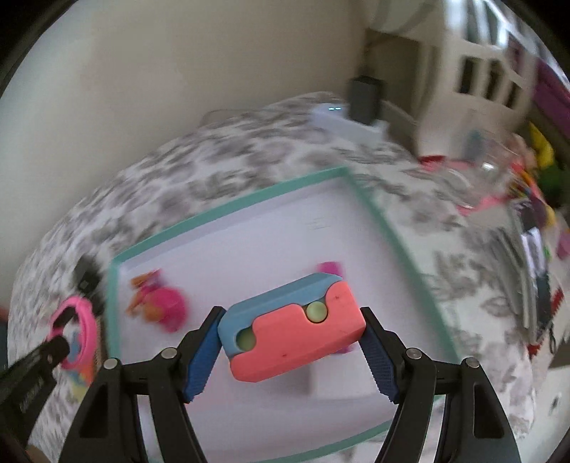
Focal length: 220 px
<question>how far away is the spot at (384, 319) from the camera in this shot
1) 5 centimeters
2) 7 centimeters
3) 17 centimeters
4) 11 centimeters</question>
<answer>3</answer>
<question>how far away is the spot at (190, 322) from the camera in this shot
1) 19 centimeters
2) 11 centimeters</question>
<answer>1</answer>
<question>how far away is the spot at (473, 281) from the camera in this shot
1) 17 centimeters
2) 28 centimeters</question>
<answer>1</answer>
<question>how far away is the spot at (248, 410) from the camera in this shot
1) 20 centimeters
2) 15 centimeters</question>
<answer>2</answer>
